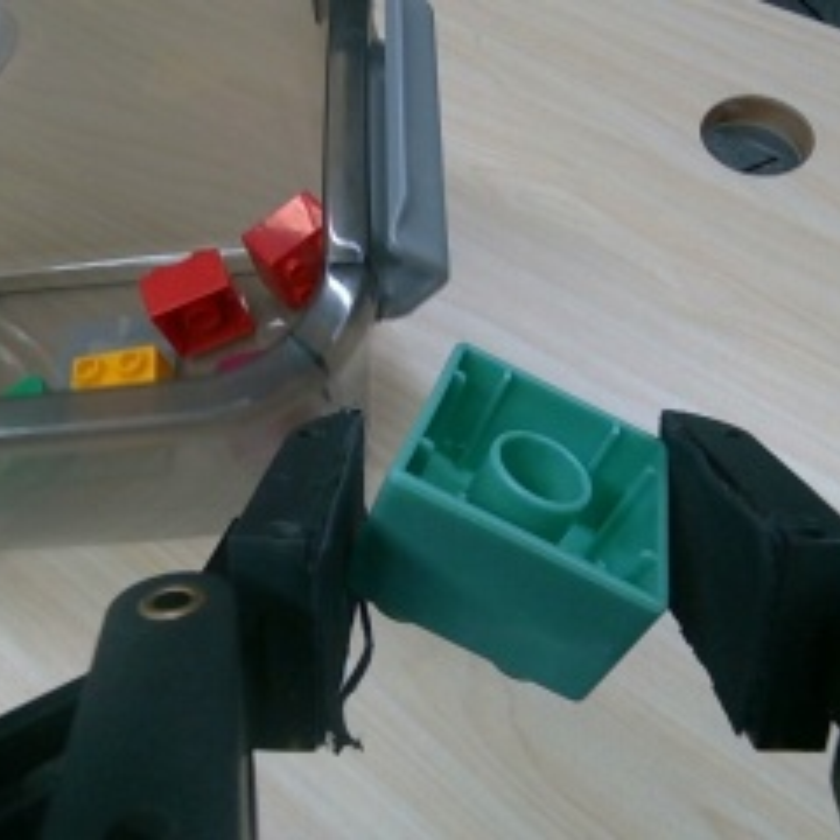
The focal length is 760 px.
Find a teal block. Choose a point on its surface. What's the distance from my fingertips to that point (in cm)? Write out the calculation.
Where the fingertips would meet: at (506, 463), depth ≈ 11.2 cm
Teal block: at (512, 551), depth ≈ 8.3 cm
Ahead = object depth − fingertip depth = 8.3 − 11.2 = -2.9 cm
Right of the fingertips ≈ -0.2 cm
Down from the fingertips ≈ 0.8 cm
Total distance = √(ahead² + right² + down²) = √((-2.9)² + (-0.2)² + 0.8²) = 3.0 cm
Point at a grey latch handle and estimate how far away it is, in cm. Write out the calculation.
Pixel: (407, 215)
Edges: (372, 159), (439, 159)
Apparent span = 439 − 372 = 67 px
Real span ≈ 1.6 cm
Depth = focal length × real span / apparent span = 760 × 1.6 / 67 = 18.1 cm
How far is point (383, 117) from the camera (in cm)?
18.1
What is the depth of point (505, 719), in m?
0.243
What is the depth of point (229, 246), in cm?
32.7
